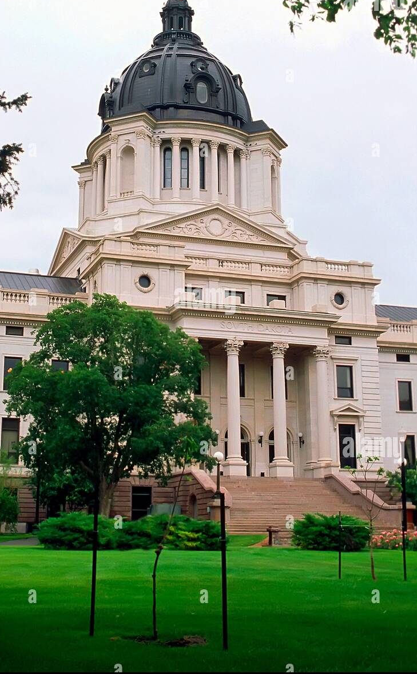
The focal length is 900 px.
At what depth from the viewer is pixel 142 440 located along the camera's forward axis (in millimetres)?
40986

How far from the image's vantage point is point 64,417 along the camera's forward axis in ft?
137

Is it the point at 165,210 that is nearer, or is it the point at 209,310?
the point at 209,310

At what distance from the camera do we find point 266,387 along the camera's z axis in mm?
58934

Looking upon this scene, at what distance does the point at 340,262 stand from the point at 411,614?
46723 mm

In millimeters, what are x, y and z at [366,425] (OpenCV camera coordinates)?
(10293, 5759, 58614)

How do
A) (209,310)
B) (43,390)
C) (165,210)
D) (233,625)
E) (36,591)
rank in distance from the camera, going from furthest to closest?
(165,210) > (209,310) > (43,390) > (36,591) > (233,625)

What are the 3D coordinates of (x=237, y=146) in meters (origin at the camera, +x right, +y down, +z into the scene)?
(2.38, -15.49, 72.89)

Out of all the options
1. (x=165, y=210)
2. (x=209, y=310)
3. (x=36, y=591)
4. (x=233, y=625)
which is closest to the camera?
(x=233, y=625)

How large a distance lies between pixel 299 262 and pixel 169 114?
1972 centimetres

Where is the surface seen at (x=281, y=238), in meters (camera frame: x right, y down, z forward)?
(5.38, -7.27, 66.44)

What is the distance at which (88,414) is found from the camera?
4174cm

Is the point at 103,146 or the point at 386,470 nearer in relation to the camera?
the point at 386,470

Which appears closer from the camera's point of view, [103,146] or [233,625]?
[233,625]

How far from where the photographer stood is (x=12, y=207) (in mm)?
16505

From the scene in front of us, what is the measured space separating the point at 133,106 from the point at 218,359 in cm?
2534

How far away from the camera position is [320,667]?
11369 mm

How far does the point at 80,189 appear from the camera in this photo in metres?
76.7

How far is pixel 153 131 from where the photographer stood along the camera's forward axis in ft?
232

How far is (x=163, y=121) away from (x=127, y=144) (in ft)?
11.8

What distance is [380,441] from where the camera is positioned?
5954 centimetres

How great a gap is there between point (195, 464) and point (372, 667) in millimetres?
37664

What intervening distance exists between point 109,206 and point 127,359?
2669 cm
